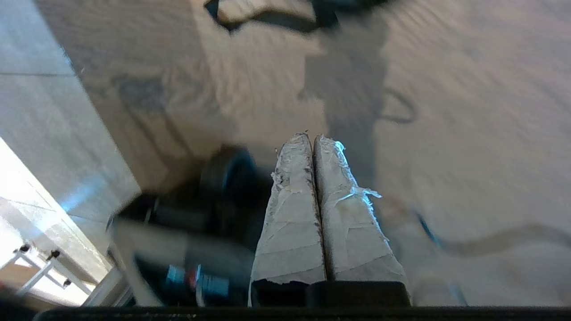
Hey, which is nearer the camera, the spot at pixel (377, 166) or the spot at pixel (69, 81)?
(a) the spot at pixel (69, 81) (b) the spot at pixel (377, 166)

b

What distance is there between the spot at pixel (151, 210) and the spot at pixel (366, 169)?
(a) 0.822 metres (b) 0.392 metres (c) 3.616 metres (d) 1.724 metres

b

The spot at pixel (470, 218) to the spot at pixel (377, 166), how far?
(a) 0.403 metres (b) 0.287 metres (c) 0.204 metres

c

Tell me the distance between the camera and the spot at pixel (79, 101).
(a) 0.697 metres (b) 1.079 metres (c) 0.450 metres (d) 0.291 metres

a

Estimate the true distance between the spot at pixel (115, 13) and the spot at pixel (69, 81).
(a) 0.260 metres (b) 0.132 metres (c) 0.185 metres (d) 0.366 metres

a

